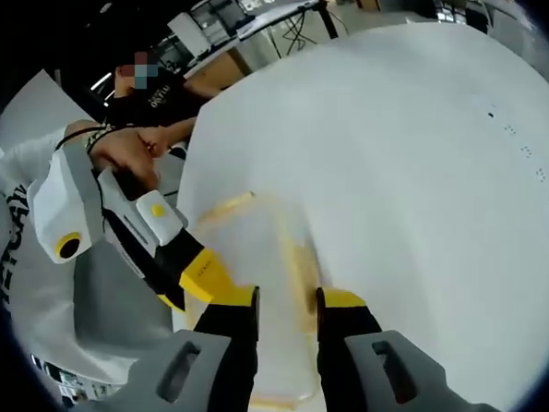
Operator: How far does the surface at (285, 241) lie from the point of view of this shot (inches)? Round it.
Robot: Its depth is about 8 in.
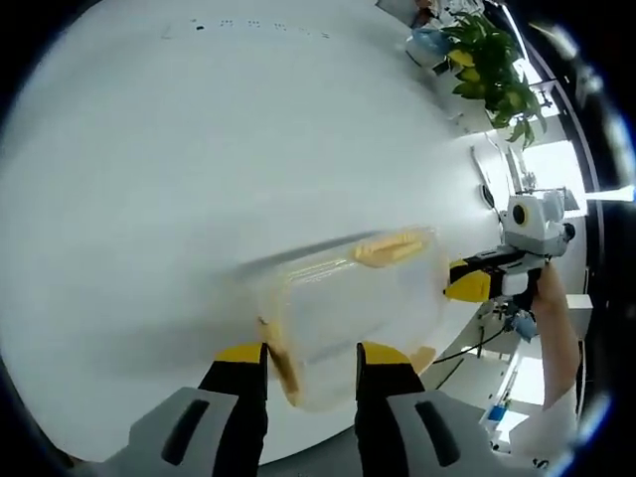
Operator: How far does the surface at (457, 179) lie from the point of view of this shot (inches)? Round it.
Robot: Its depth is about 14 in.
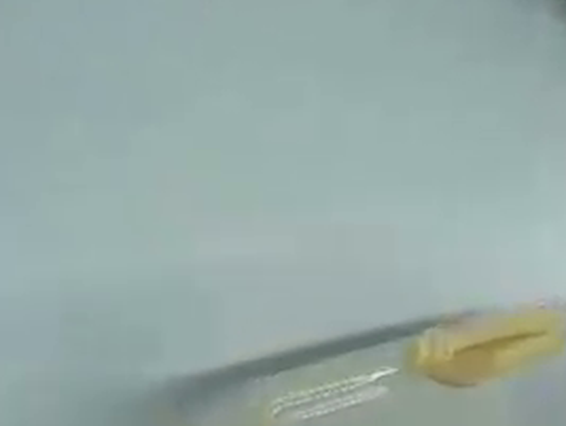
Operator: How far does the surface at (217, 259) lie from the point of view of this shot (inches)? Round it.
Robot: Its depth is about 7 in.
